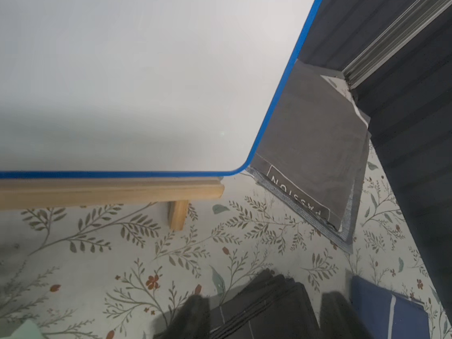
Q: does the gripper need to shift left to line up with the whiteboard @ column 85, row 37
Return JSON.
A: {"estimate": true}
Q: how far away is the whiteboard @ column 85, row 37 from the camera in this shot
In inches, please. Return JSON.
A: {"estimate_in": 5.9}
